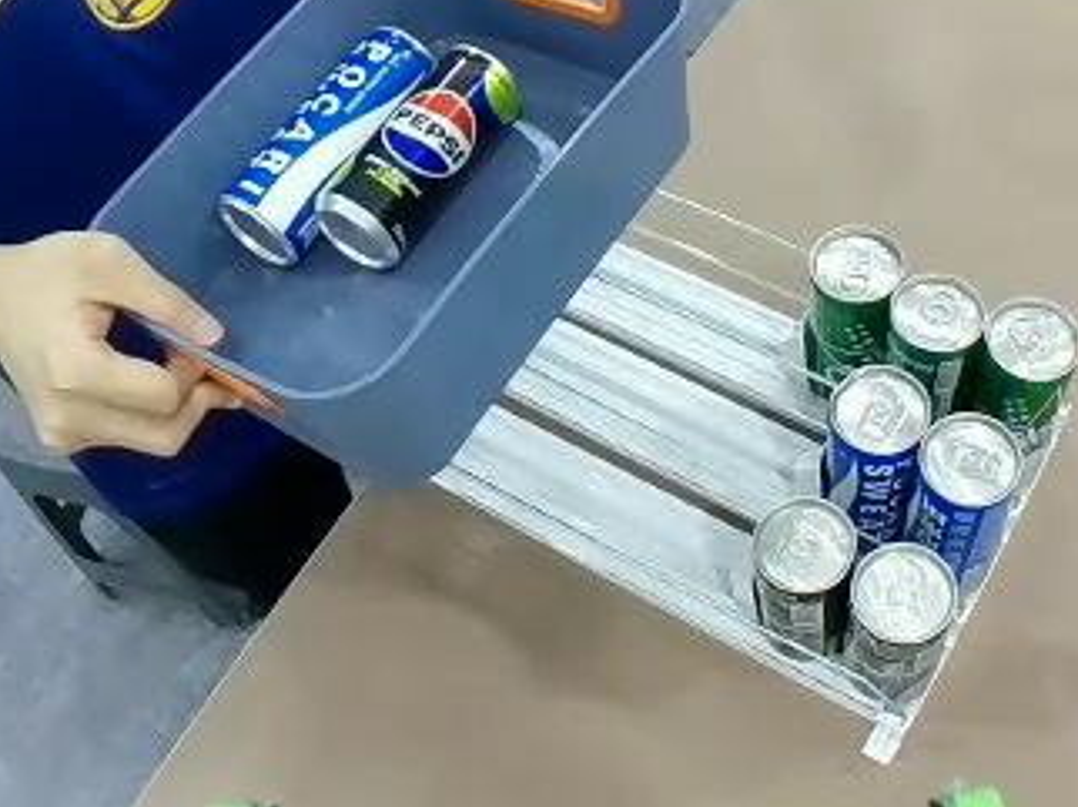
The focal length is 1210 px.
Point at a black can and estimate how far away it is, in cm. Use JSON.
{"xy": [400, 182], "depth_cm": 55.6}
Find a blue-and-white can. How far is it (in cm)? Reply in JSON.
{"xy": [965, 460], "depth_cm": 57.6}
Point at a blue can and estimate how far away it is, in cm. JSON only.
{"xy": [266, 209], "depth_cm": 56.0}
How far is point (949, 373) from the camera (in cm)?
62.2
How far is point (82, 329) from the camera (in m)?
0.490
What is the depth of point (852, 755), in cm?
65.9
